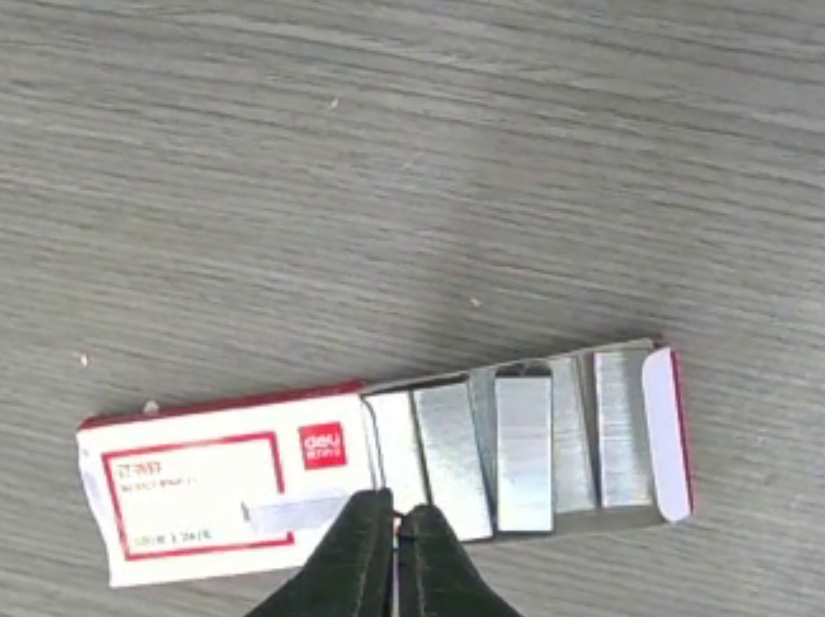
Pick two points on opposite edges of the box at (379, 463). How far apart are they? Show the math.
Physical span ≈ 13.6 cm
Endpoints: (88, 499), (683, 427)
Apparent span = √((683 − 88)² + (499 − 427)²) = 599 px
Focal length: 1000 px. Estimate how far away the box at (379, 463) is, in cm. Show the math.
Distance = focal length × physical span / apparent span = 1000 × 13.6 / 599 = 22.7 cm
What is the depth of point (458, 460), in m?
0.220
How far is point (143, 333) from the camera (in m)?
0.234
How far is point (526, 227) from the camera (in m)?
0.217
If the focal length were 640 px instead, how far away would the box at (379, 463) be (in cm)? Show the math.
Distance = focal length × physical span / apparent span = 640 × 13.6 / 599 = 14.5 cm
